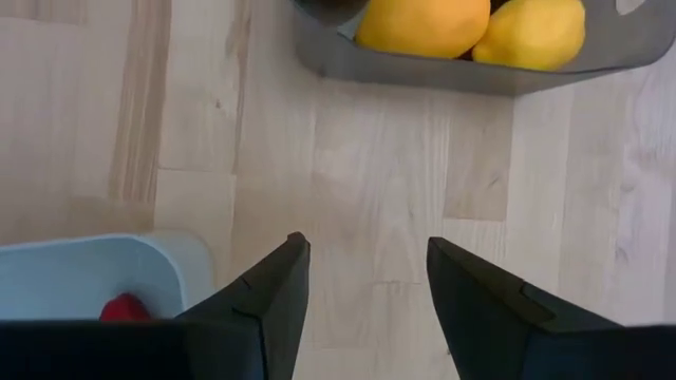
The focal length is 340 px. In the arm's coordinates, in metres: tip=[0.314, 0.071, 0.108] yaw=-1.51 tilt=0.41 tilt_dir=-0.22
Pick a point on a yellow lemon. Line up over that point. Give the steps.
Yellow lemon: at (533, 37)
Spot straight below the gripper: (336, 224)
Offset right in the picture ≈ 0.107 m
Offset up in the picture ≈ 0.107 m
Picture right, in the arm's axes = (cos(yaw), sin(yaw)) = (cos(-1.51), sin(-1.51)) = (0.061, -0.998)
Picture up, in the arm's axes = (-sin(yaw), cos(yaw)) = (0.998, 0.061)
Move = offset right * picture right + offset up * picture up = 0.107 * (0.061, -0.998) + 0.107 * (0.998, 0.061) = (0.113, -0.100) m
Goal = tip + move = (0.314, 0.071) + (0.113, -0.100) = (0.427, -0.029) m
Length of the move = sqrt(0.113^2 + (-0.100)^2) = 0.151 m
Lined up already (within 0.02 m)? 0.151 >= 0.02, so no
